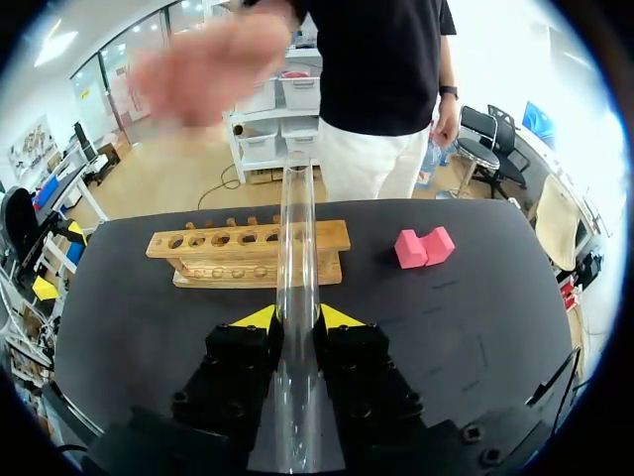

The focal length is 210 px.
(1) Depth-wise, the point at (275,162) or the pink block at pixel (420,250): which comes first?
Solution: the pink block at pixel (420,250)
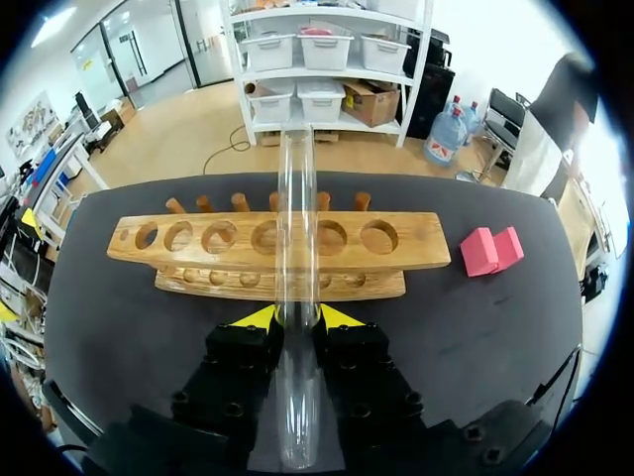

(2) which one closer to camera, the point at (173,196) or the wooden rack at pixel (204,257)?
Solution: the wooden rack at pixel (204,257)
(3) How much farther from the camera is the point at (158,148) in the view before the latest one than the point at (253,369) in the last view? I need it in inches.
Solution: 91.3 inches
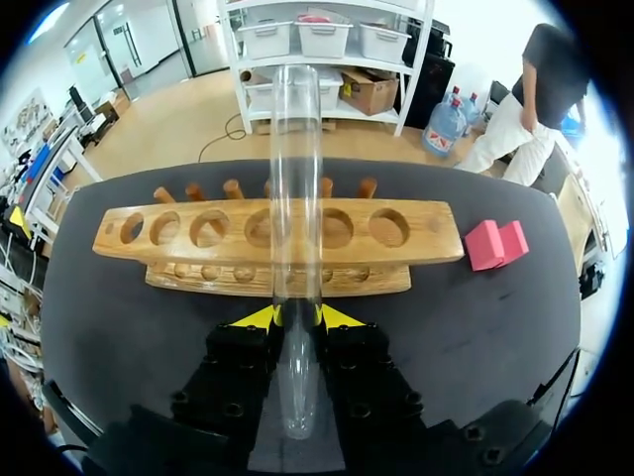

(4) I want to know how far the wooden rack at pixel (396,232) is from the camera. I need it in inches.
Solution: 4.0 inches
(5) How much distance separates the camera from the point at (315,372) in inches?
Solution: 3.3 inches
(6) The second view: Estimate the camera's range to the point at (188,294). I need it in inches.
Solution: 7.0 inches
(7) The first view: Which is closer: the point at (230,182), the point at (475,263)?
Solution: the point at (475,263)
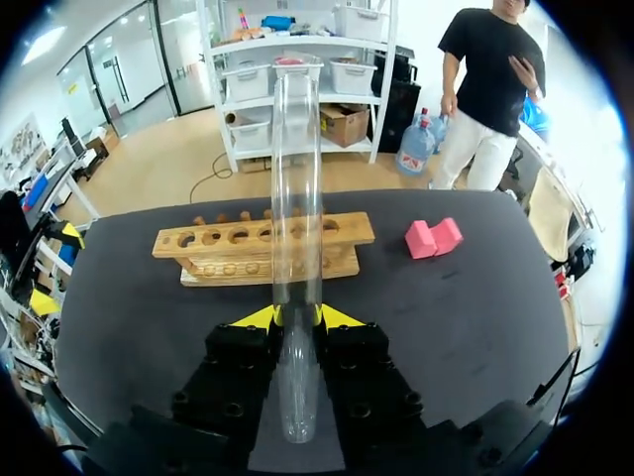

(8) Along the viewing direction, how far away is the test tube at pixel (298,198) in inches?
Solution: 3.7 inches
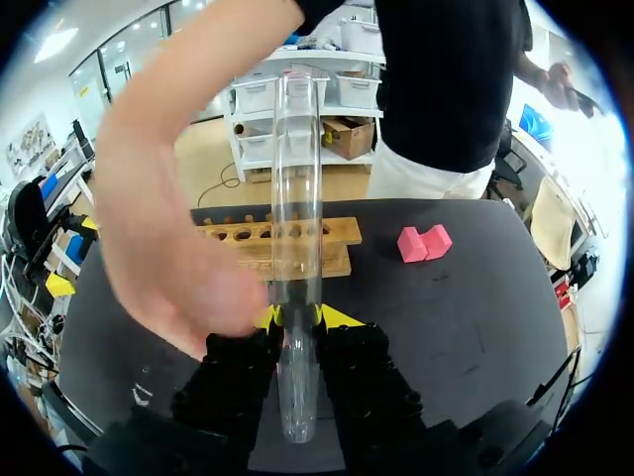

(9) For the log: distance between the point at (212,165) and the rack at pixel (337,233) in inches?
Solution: 79.1 inches
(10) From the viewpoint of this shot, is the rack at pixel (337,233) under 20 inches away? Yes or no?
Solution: yes
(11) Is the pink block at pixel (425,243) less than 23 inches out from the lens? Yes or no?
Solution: yes
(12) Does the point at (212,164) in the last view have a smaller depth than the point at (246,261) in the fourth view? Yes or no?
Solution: no
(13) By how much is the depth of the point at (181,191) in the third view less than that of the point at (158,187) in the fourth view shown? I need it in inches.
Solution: 52.7 inches
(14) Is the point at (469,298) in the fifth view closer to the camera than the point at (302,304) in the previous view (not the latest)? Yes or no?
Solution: no
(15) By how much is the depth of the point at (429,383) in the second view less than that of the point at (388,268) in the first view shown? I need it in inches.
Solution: 5.9 inches
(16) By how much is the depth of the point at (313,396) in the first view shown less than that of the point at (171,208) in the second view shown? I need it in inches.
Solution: 2.6 inches
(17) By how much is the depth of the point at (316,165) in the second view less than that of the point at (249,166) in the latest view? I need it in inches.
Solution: 8.7 inches
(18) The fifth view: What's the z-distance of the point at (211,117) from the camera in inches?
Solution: 110.0 inches
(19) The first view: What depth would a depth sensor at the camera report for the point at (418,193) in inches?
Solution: 59.0 inches
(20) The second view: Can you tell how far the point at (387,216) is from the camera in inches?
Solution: 4.5 inches
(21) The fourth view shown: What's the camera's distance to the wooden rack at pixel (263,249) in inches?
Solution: 7.7 inches
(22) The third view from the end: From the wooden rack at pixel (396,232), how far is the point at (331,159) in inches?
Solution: 6.2 inches
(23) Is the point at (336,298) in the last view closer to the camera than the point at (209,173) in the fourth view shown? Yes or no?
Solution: yes
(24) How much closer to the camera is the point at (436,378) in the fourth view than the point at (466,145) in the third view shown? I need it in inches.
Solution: 48.6 inches
